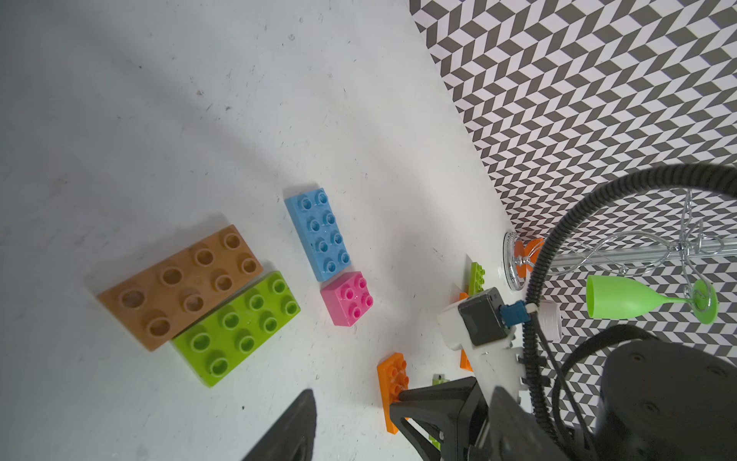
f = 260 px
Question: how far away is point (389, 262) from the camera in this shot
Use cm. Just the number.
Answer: 29.3

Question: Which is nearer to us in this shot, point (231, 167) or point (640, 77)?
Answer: point (231, 167)

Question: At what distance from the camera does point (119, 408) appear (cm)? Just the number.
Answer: 12.2

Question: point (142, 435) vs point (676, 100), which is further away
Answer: point (676, 100)

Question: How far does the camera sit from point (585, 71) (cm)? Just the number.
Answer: 41.7

